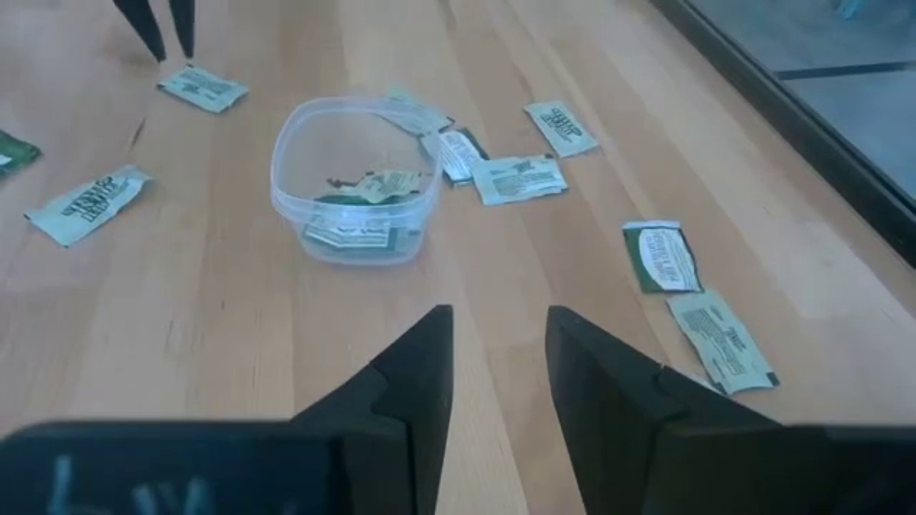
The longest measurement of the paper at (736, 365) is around 5.7 cm.
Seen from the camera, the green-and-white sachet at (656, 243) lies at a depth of 28.5 cm.
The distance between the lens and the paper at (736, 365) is 23.8 cm.
